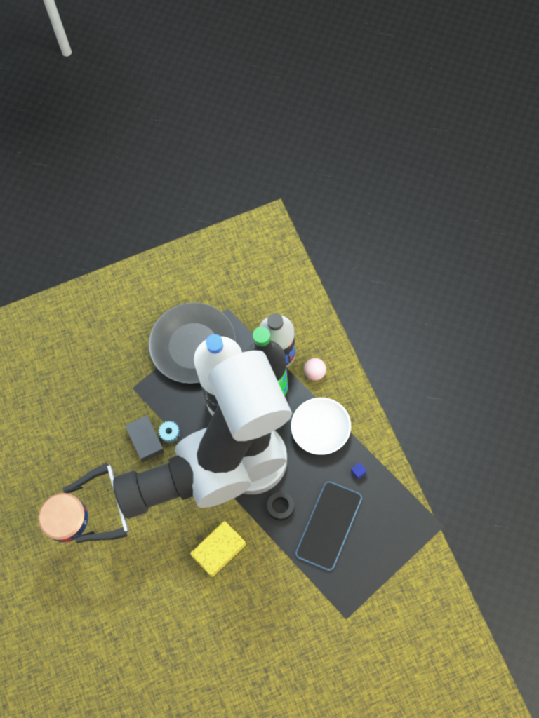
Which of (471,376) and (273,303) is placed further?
(471,376)

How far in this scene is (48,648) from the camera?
6.630 feet

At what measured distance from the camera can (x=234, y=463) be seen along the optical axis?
74.77 inches

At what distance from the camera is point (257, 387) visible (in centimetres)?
175.2

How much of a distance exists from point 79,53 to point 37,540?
1736 mm

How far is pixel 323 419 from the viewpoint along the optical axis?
215.2 centimetres

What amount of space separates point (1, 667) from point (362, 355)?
128.0cm

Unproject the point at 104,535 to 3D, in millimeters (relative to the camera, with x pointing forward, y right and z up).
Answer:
(1948, -293, -315)

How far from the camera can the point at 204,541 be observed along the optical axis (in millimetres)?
2045

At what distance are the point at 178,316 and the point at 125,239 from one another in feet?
2.840

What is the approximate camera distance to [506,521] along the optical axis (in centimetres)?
270.4

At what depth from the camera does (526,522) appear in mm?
2701

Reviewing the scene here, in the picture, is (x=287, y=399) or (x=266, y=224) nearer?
(x=287, y=399)

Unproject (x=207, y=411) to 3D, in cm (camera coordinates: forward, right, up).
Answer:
(217.4, -12.4, -10.4)

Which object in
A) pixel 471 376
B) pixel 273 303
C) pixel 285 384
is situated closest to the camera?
pixel 285 384

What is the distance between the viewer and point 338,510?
6.825 feet

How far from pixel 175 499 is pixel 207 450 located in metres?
0.262
